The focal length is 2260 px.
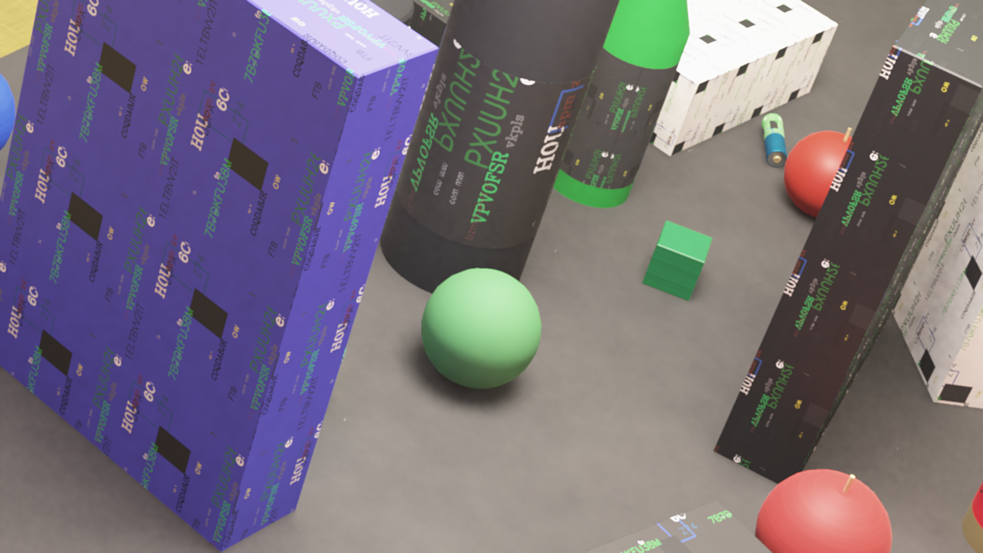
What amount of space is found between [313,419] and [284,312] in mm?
95

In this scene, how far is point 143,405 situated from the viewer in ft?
3.617

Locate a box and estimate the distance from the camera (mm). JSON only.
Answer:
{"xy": [863, 239], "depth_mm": 1181}

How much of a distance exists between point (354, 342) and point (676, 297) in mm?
232

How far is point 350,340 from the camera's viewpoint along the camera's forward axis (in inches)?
49.91

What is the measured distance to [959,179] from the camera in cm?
138.7

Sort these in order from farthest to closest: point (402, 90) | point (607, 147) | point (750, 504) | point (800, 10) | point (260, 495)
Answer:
point (800, 10)
point (607, 147)
point (750, 504)
point (260, 495)
point (402, 90)

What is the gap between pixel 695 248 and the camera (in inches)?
54.66

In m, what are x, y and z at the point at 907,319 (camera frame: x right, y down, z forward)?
(0.263, 0.027, 1.429)

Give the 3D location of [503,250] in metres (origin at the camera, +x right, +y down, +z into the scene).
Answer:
(0.007, -0.015, 1.314)

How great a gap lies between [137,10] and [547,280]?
0.420 meters

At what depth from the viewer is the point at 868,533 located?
1.161 metres

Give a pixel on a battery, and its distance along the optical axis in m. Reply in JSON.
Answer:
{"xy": [774, 140], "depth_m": 1.563}

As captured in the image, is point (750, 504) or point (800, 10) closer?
point (750, 504)

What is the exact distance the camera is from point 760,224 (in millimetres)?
1494

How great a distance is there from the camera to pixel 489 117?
1256mm

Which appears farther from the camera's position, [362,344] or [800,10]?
[800,10]

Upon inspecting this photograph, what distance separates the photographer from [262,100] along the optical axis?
0.986 m

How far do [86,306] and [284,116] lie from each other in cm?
18.6
